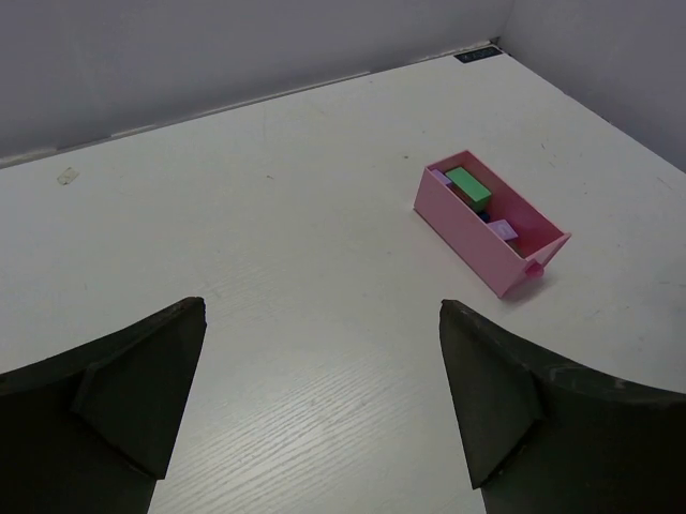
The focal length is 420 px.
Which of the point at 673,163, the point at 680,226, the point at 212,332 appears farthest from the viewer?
the point at 673,163

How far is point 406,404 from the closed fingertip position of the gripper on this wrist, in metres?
0.296

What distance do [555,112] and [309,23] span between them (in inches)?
17.81

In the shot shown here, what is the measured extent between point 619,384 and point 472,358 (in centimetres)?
4.1

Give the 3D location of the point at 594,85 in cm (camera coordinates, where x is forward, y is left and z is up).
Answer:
(78.4, -48.9, 33.2)

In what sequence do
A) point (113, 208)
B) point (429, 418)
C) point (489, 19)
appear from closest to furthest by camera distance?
point (429, 418) → point (113, 208) → point (489, 19)

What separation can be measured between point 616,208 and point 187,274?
594mm

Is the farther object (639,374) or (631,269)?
(631,269)

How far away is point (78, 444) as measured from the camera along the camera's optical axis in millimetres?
79

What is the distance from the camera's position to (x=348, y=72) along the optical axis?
77.9 cm

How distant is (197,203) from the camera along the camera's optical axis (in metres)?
0.542

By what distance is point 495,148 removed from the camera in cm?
66.0

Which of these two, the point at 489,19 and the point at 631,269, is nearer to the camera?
the point at 631,269

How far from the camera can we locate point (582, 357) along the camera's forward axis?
0.453 m

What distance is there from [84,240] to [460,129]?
56.8cm

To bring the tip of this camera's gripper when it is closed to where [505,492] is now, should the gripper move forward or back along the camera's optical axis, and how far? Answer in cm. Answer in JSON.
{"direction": "back", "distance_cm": 5.9}

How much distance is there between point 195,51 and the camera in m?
0.607

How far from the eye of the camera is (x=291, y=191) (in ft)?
1.866

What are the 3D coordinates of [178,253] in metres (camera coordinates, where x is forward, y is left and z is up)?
(0.493, 0.184, 0.009)

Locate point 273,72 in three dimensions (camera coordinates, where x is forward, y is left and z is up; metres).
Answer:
(0.698, 0.102, 0.315)

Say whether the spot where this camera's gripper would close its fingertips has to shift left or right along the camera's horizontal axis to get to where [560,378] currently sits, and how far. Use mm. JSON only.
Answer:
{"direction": "right", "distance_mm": 47}

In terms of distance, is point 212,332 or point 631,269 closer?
point 212,332

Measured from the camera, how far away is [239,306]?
0.457 meters

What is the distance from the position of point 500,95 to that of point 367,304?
51.9 cm

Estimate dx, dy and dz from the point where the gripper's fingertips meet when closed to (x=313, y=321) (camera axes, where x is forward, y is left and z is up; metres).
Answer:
(0.305, 0.018, -0.049)

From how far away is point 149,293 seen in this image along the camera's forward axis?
45.7 centimetres

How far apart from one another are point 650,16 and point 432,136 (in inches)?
16.01
